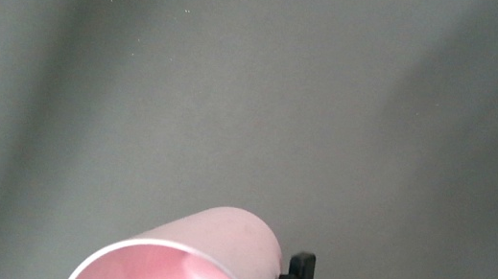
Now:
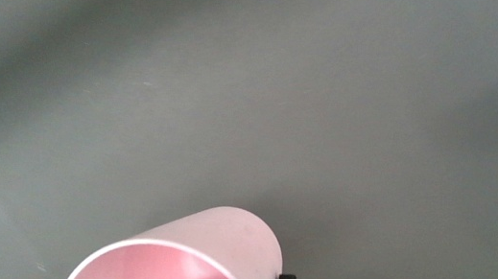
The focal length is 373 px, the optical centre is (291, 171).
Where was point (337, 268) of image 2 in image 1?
[483, 129]
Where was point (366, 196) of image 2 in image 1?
[485, 15]
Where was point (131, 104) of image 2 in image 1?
[176, 41]
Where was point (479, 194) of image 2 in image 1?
out of view
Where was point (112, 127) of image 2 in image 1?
[168, 79]
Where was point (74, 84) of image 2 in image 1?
[113, 51]
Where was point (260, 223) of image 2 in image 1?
moved
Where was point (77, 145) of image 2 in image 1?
[142, 118]
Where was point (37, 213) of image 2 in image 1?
[135, 212]
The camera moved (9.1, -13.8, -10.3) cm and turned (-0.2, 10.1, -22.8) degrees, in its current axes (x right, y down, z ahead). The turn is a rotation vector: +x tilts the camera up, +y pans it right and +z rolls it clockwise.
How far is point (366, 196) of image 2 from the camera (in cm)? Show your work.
Same point in image 1: (485, 15)
Lens distortion: small
Without the rotation = (485, 15) rotated by (0.2, -10.1, 22.8) degrees = (450, 94)
Disparity in y = 94 - 196 = -102 px
Pixels from centre = 94 - 171 = -77 px
Depth = (focal length * move down - pixels from centre * move ahead) / disparity = (373 * (-13.8) - (-77) * (-10.3)) / (-102) = (-5147.4 - 793.1) / (-102) = -5940.5 / (-102) = 58.2 cm
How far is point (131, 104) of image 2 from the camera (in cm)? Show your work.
Same point in image 1: (176, 41)
Lens distortion: small
Without the rotation = (176, 41) rotated by (0.2, -10.1, 22.8) degrees = (166, -18)
Disparity in y = -18 - 104 = -122 px
Pixels from centre = -18 - 171 = -189 px
Depth = (focal length * move down - pixels from centre * move ahead) / disparity = (373 * (-13.8) - (-189) * (-10.3)) / (-122) = (-5147.4 - 1946.7) / (-122) = -7094.1 / (-122) = 58.1 cm
